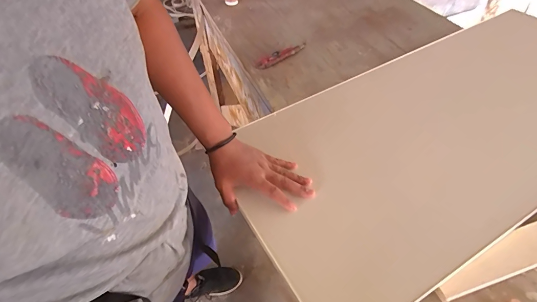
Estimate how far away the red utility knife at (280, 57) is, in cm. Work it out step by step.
Edges: (256, 67), (305, 42)
Real span parallel to the image plane ≈ 14.2 cm
Span in pixels = √((305 − 256)² + (67 − 42)²) = 55 px
Focal length ≈ 320 px
Distance = focal length × real span ÷ span in pixels = 320 × 14.2 ÷ 55 = 82.6 cm
